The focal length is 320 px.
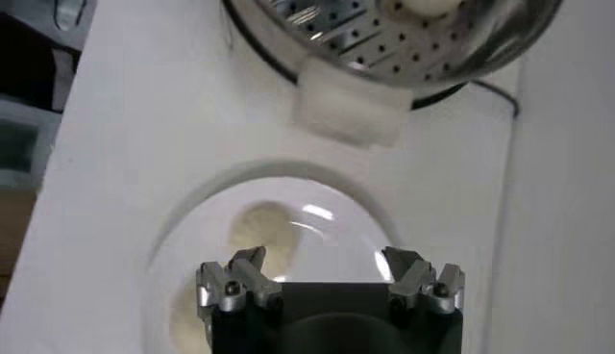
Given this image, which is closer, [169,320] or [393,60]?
[393,60]

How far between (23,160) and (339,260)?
849mm

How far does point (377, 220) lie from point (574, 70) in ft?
1.074

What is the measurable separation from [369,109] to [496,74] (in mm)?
370

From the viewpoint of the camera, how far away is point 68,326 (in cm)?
34.9

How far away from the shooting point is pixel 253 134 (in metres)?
0.405

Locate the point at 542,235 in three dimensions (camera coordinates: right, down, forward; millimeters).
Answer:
(295, 72, 398)

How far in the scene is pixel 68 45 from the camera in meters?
0.780

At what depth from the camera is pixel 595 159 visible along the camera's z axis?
361mm

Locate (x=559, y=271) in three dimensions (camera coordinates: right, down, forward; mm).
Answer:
(293, 110, 367)

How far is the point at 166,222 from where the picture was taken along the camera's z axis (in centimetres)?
37.8

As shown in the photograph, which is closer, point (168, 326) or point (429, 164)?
point (168, 326)

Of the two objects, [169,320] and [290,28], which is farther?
[169,320]

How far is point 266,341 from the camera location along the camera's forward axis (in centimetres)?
12.3

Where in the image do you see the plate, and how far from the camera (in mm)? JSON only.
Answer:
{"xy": [332, 202], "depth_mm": 394}

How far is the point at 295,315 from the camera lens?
140 mm

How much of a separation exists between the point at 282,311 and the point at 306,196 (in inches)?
9.92

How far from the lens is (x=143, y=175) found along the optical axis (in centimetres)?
37.6

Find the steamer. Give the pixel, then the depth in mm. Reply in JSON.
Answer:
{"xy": [461, 52], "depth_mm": 306}
